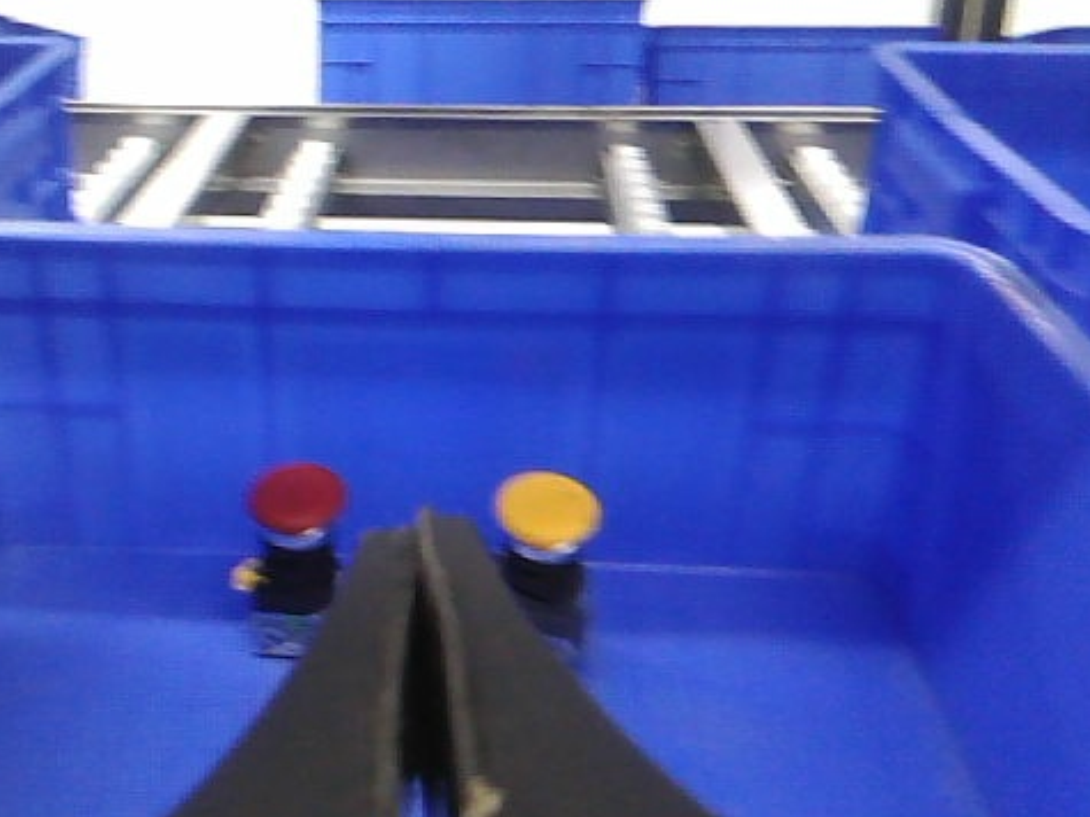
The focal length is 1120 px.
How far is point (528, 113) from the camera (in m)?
1.056
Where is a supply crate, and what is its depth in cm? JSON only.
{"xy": [391, 51], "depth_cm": 126.2}
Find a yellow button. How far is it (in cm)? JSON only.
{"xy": [549, 510], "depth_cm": 41.1}
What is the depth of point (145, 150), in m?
1.045
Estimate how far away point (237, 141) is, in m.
1.048
